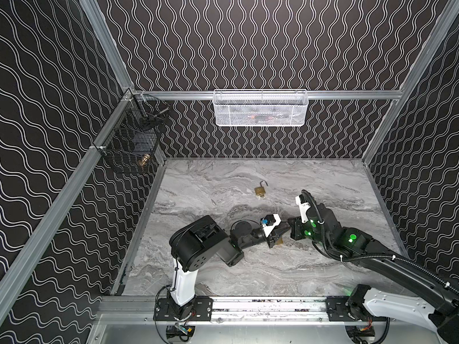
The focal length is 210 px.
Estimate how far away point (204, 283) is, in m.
0.819
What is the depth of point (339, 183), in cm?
112.2
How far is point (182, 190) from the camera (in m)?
1.101
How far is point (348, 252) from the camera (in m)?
0.529
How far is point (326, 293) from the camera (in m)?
0.797
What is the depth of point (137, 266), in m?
0.857
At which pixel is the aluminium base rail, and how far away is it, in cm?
(228, 313), 75.9 cm
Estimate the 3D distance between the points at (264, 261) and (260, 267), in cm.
3.1
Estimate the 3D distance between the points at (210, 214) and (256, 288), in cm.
38.3
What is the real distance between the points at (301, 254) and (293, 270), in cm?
7.8
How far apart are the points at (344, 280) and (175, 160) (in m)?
1.022
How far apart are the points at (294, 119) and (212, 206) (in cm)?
55.1
